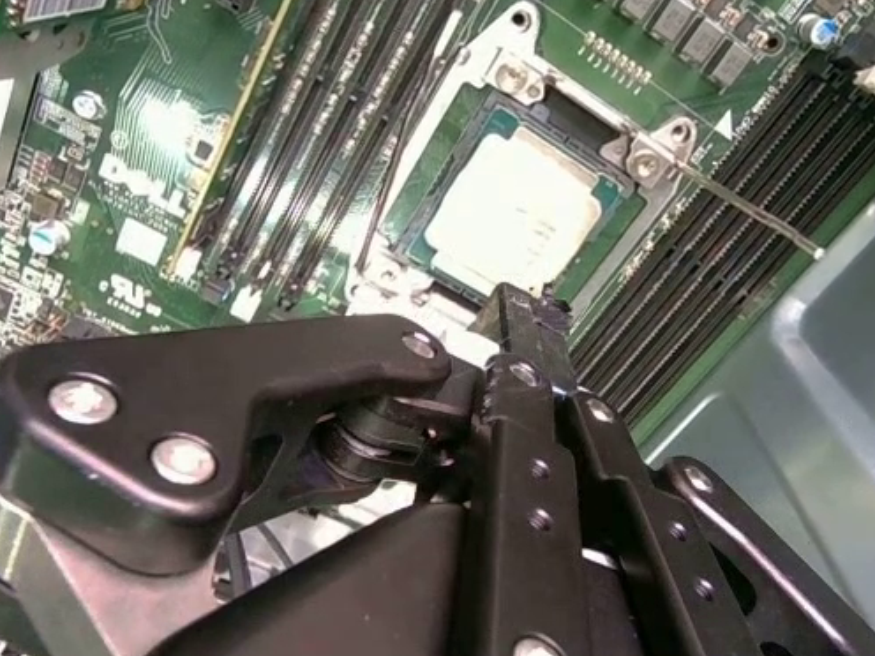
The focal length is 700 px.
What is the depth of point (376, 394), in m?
0.104
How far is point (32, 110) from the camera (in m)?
0.198
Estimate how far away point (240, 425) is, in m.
0.077
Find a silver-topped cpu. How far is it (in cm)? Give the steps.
Position in the image: (516, 214)
Edge pixels: (473, 286), (559, 150)
Apparent size = sqrt((559 - 473)**2 + (286 - 150)**2) = 161 px
Real size ~ 4.8 cm
Distance from the camera = focal length * real size / apparent size = 700 * 4.8 / 161 = 20.9 cm
